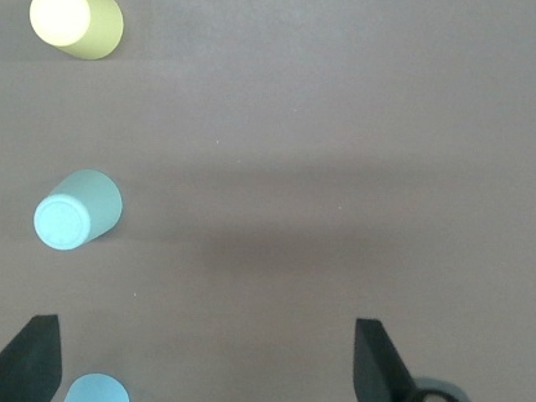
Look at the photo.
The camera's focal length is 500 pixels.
<question>Using top-left origin pixel coordinates, which of the blue cup at [83, 207] or the small yellow plastic cup at [75, 17] has the minimum vertical coordinate?</question>
<answer>the small yellow plastic cup</answer>
<question>If this image were projected onto a see-through screen, is the blue cup at [83, 207] on the right or left for viewers behind the screen?</question>
<answer>right</answer>
<question>Which direction of camera yaw, left or right, would bring the blue cup at [83, 207] closer to the middle of the image?</question>
<answer>left</answer>
<question>Hooking the small yellow plastic cup at [75, 17] and towing it leftward across the picture would take it which way, toward the centre or away from the centre?</question>
<answer>away from the centre</answer>
